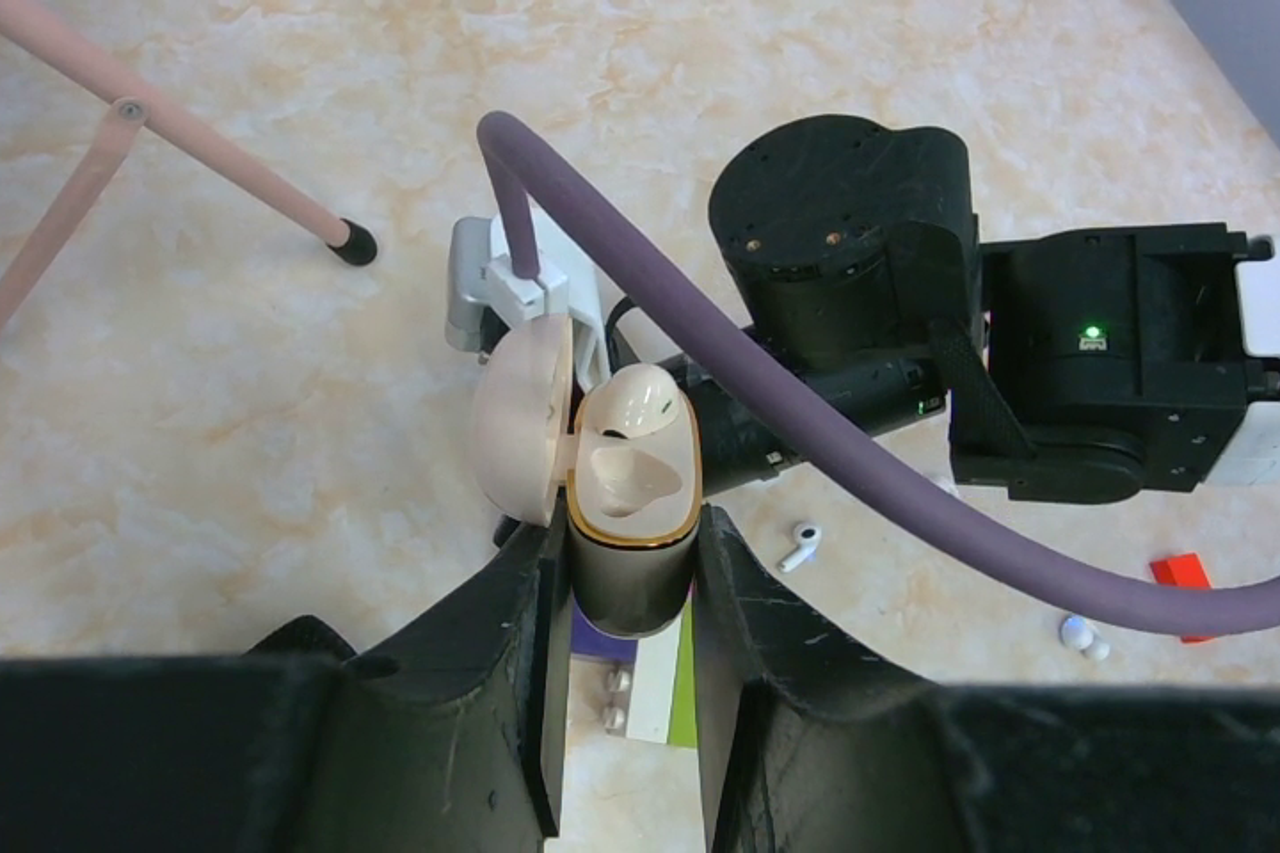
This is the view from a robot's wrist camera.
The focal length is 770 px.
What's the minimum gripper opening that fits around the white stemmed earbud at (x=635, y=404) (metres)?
0.018
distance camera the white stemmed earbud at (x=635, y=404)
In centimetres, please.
12.9
